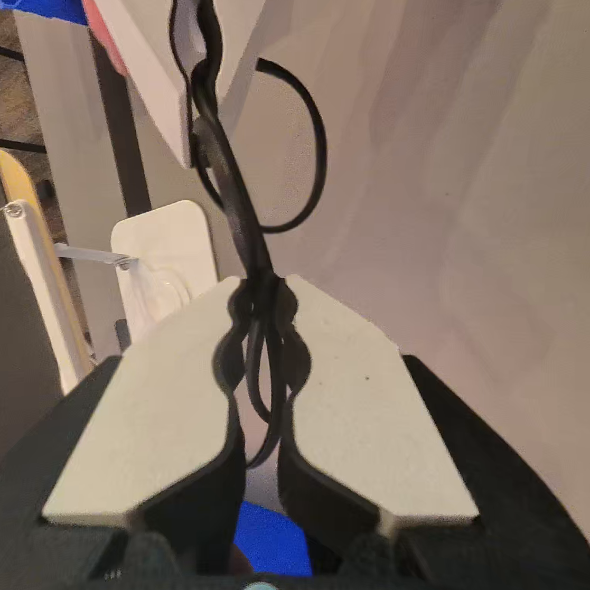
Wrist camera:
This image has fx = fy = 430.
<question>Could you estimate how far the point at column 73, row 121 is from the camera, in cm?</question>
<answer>~54.9 cm.</answer>
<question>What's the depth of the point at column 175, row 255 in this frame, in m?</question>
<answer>~0.488 m.</answer>
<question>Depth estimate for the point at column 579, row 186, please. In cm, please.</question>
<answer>~30.4 cm.</answer>
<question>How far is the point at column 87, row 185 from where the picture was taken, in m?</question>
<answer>~0.554 m.</answer>
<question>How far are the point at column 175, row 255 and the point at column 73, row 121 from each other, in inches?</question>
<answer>~9.6 in.</answer>
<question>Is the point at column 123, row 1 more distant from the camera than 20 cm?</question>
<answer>No.</answer>
